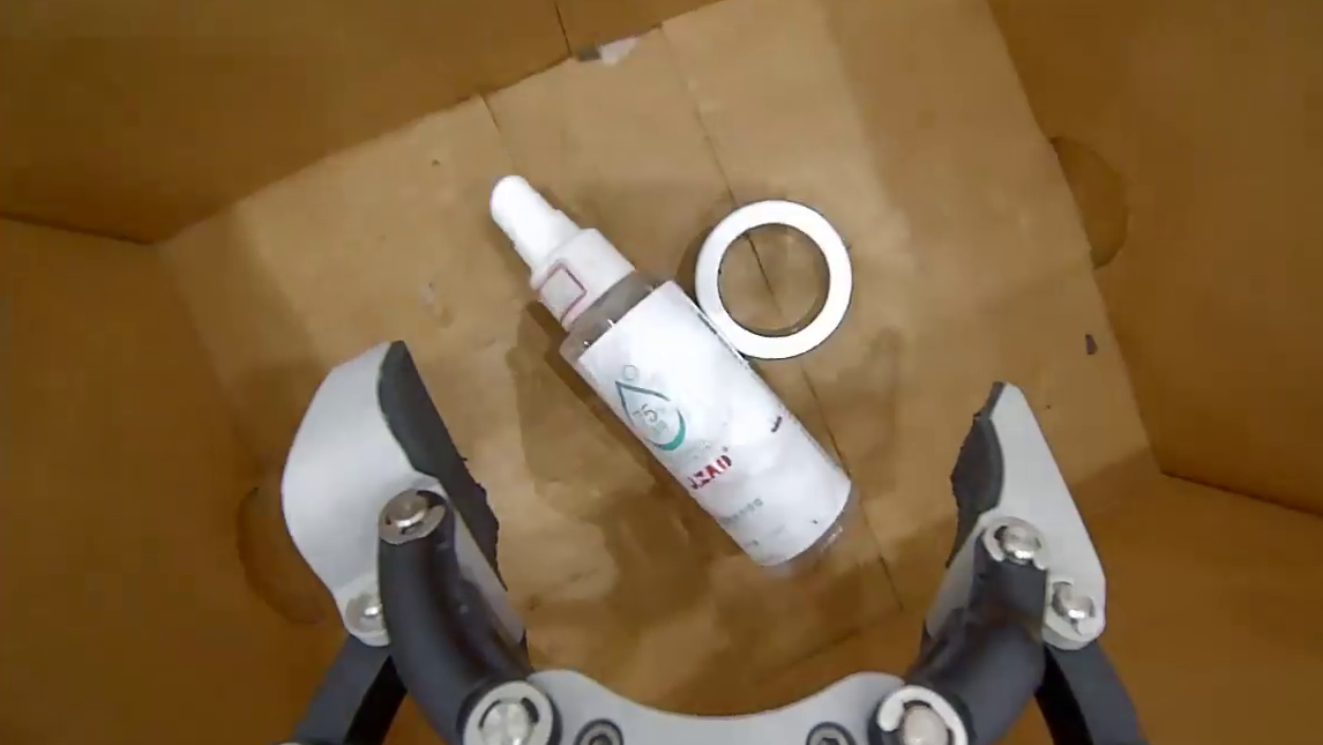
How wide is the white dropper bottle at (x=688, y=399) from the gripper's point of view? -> About 0.038m.
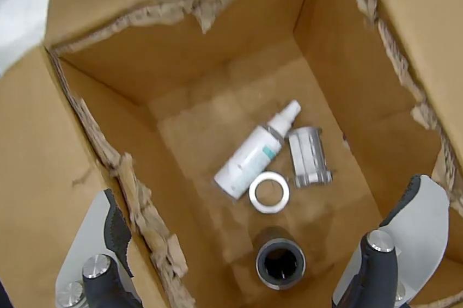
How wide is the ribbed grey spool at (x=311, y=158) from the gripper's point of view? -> About 0.038m.
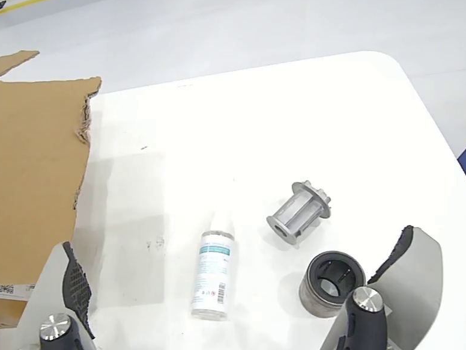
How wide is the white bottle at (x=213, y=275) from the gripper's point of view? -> About 0.043m.
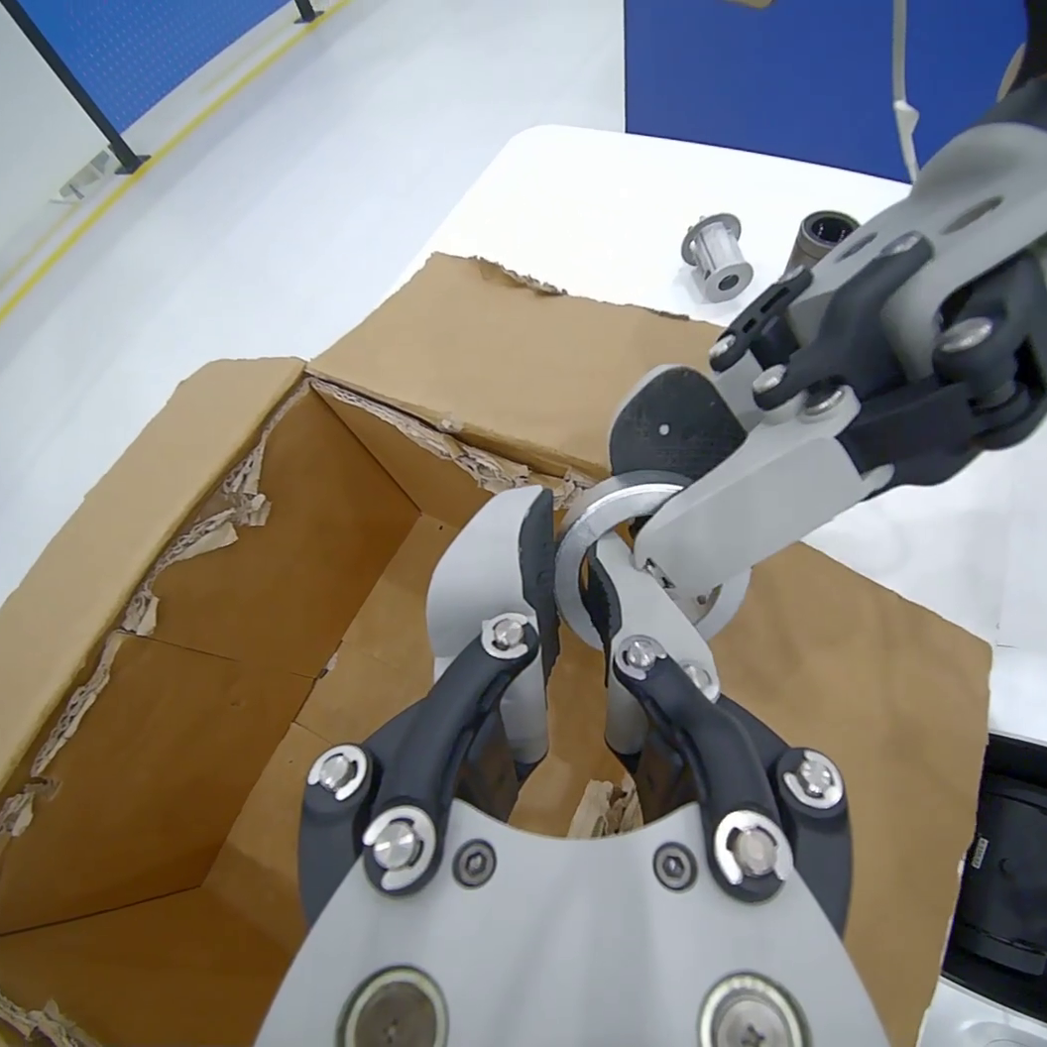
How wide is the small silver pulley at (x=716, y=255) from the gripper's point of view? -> About 0.045m.
